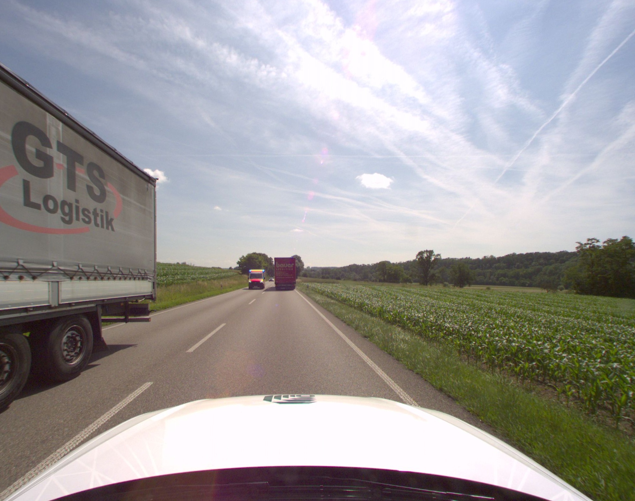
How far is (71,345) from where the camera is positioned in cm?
434

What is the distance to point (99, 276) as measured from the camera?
5.09 meters

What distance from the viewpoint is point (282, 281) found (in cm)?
3655

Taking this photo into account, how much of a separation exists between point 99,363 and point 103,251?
6.59 feet

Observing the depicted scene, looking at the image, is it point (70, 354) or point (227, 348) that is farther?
point (227, 348)

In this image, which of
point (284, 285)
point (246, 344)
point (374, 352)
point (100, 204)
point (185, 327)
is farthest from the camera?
point (284, 285)

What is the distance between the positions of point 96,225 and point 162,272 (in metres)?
3.12

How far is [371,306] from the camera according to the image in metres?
18.1

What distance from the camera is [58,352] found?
414 cm

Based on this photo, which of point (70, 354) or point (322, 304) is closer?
point (70, 354)

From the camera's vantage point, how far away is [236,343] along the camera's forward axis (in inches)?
281

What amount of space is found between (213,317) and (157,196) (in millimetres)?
5664

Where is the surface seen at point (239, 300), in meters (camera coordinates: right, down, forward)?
(-5.36, 3.38, 20.65)

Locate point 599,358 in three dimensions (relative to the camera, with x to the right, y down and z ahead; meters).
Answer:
(7.09, 2.74, 8.61)

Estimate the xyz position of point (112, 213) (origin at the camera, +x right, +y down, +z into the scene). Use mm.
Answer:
(-3862, -698, 5623)

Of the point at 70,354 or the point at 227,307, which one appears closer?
the point at 70,354

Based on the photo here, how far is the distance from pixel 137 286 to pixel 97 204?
2.04m

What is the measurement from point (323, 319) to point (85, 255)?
7.97 metres

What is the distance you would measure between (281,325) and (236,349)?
11.4ft

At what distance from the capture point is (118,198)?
589 cm

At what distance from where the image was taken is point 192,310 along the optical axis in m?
14.5

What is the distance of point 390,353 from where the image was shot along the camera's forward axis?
635cm

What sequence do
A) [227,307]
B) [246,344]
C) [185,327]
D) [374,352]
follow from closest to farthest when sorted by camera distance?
[374,352]
[246,344]
[185,327]
[227,307]
